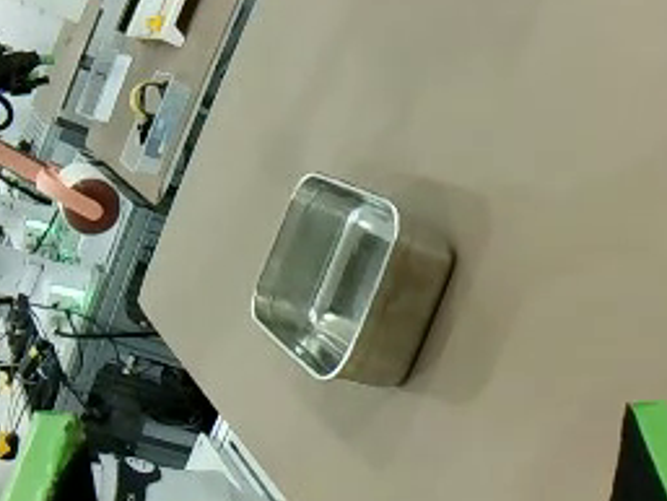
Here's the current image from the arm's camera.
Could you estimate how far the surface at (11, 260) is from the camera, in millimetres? 2084 mm
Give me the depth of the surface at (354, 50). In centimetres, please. 87.7 cm
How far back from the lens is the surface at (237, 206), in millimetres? 1015 mm
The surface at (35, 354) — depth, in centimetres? 234.5 cm
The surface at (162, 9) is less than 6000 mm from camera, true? yes
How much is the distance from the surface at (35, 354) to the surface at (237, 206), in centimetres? 152.2 cm
